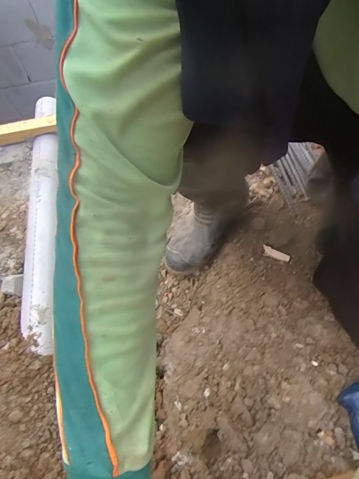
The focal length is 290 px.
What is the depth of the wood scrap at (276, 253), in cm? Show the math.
Endpoints: (263, 249), (290, 258)
Real span ≈ 5.9 cm
Apparent span = √((290 − 263)² + (258 − 249)²) = 28 px
Depth = focal length × real span / apparent span = 290 × 5.9 / 28 = 61.1 cm
